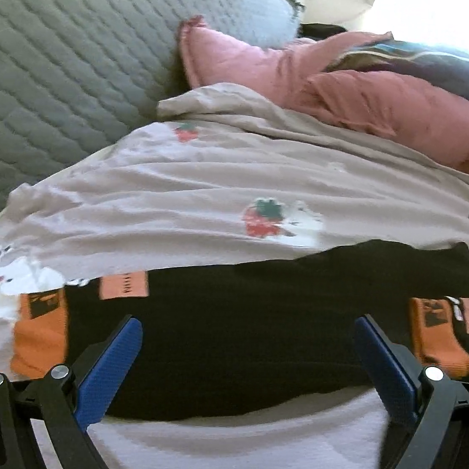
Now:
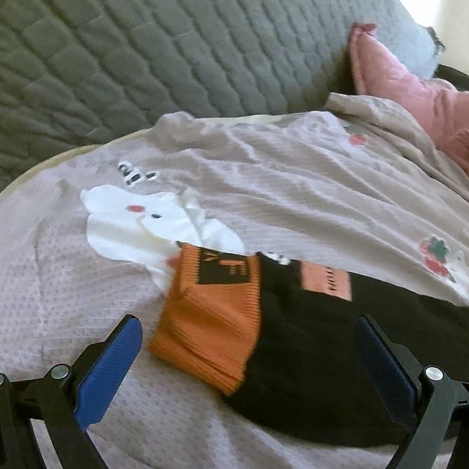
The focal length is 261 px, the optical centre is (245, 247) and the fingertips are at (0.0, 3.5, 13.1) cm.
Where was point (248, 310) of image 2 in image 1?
[59, 327]
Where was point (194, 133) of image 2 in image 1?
[30, 200]
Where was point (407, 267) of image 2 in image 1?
[220, 243]
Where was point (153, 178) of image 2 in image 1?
[9, 250]
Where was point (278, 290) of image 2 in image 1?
[79, 306]
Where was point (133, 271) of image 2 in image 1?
out of view
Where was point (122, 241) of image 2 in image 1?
out of view
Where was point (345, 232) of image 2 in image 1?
[148, 235]
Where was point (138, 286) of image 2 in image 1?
[4, 332]
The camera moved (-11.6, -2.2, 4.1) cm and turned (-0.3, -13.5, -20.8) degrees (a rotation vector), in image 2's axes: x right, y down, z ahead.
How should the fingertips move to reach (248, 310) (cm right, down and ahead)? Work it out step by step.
Match in image 1: (59, 327)
Lens distortion: too large to triangulate
Depth by eye ≈ 14.2 cm
Right of the camera = (x − centre x) × depth / focal length = (248 − 245) × 14.2 / 261 = 0.2 cm
Down from the camera = (y − centre y) × depth / focal length = (310 − 247) × 14.2 / 261 = 3.4 cm
Offset = (right, down, depth) − fingertips = (0.2, 3.4, 14.2) − (0.0, 3.5, 13.1) = (0.2, -0.1, 1.1) cm
Between the fingers? maybe
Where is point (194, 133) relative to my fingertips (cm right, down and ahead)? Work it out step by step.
Match in image 1: (30, 200)
Lens distortion: too large to triangulate
Depth by eye ≈ 25.4 cm
Right of the camera ≈ -5.5 cm
Down from the camera ≈ -12.1 cm
Offset = (right, down, depth) − fingertips = (-5.5, -12.1, 25.4) − (0.0, 3.5, 13.1) = (-5.5, -15.6, 12.3) cm
Between the fingers? no
